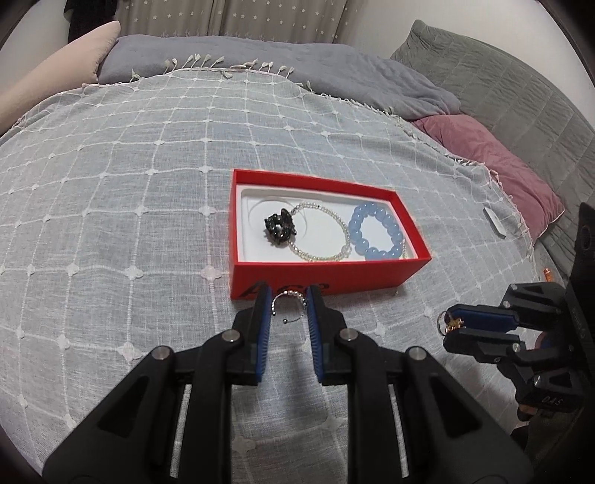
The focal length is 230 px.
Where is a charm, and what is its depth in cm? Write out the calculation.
Position in the image: (279, 226)
Endpoints: (273, 214), (289, 239)
Apparent size = √((289 − 273)² + (239 − 214)²) = 30 px
Physical size ≈ 2.3 cm
Depth = focal length × physical size / apparent size = 230 × 2.3 / 30 = 17.6 cm
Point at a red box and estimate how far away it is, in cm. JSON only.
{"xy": [344, 276], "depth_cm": 17.1}
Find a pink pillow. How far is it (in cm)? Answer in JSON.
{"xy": [459, 133], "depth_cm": 61.3}
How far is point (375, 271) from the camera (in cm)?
17.5
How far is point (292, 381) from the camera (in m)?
0.147
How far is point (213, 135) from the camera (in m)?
0.309
